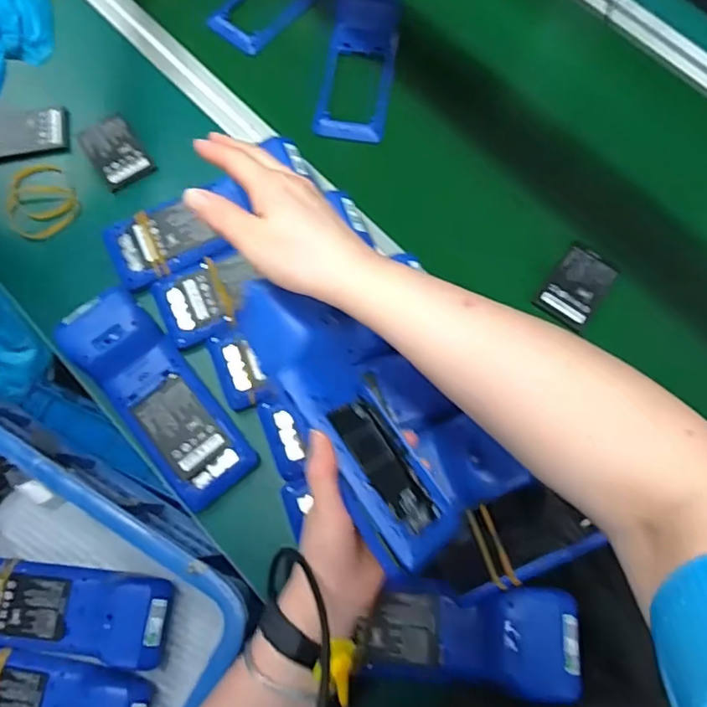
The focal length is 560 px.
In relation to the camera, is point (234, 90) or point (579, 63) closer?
point (234, 90)

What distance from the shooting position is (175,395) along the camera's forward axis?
546 millimetres

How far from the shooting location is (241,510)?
0.539 meters

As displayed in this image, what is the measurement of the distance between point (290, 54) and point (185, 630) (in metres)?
0.655

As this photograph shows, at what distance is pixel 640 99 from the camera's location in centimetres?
73.2

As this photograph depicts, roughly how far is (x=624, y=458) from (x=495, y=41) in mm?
755

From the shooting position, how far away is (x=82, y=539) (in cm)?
60.7

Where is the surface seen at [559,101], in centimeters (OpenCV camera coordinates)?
(29.3, -35.8, 80.3)

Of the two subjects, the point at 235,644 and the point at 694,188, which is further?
the point at 694,188

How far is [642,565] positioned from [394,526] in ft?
0.476

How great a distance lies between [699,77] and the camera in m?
0.680

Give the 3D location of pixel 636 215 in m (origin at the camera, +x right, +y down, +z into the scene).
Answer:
(0.348, -0.169, 0.694)

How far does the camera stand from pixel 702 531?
26.0 cm

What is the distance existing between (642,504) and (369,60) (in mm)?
586

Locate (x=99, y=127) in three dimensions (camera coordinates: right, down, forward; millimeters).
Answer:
(-289, -257, 641)

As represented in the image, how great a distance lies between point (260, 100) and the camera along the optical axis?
2.164 ft

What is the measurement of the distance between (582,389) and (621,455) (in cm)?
3.7

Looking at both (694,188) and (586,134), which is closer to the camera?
(694,188)

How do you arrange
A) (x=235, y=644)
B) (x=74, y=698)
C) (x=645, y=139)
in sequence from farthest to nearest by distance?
(x=645, y=139) → (x=74, y=698) → (x=235, y=644)

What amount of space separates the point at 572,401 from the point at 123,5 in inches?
28.68

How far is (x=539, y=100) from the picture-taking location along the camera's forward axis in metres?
0.822

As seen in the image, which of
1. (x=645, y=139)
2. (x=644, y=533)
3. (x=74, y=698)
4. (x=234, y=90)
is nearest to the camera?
(x=644, y=533)

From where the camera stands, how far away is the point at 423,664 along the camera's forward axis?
46.4 centimetres
